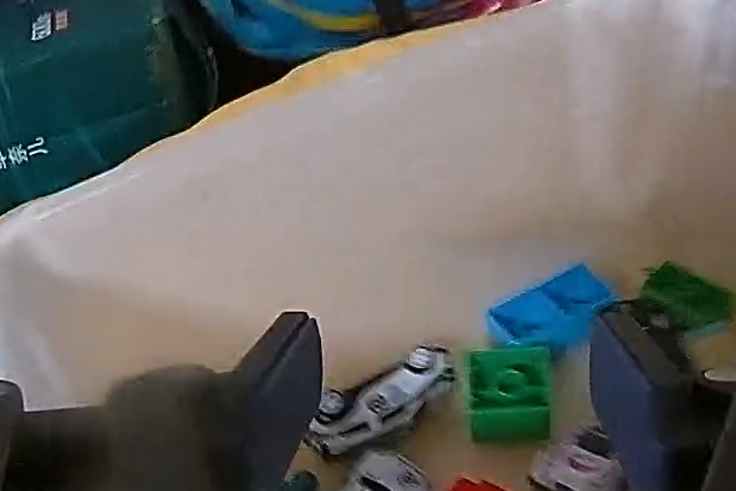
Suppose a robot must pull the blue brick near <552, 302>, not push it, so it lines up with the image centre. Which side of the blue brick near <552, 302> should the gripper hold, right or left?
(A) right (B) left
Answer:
B
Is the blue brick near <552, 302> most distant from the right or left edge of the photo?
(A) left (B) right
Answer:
A
